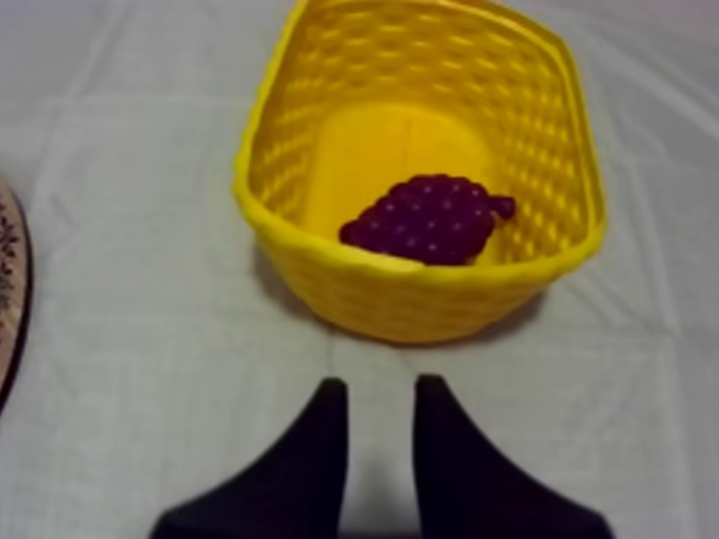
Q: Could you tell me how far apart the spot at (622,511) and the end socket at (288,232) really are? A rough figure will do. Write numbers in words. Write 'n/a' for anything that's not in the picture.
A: n/a
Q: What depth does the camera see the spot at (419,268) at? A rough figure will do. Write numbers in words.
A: Twenty-three centimetres
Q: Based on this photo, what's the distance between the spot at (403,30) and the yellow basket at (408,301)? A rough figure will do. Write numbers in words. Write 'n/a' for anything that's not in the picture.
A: Twenty-one centimetres
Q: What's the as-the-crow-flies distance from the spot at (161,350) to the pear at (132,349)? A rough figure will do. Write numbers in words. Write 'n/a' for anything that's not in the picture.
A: n/a
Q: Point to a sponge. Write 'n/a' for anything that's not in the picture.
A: n/a
